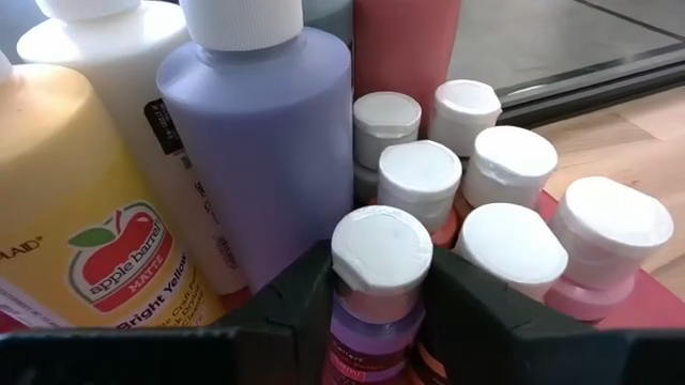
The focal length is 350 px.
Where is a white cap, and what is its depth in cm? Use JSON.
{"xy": [231, 25], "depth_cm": 6.9}
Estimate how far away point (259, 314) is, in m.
0.063
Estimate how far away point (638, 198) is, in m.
0.099
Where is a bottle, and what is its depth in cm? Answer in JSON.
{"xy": [255, 81], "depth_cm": 7.4}
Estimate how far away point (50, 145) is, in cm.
7.1
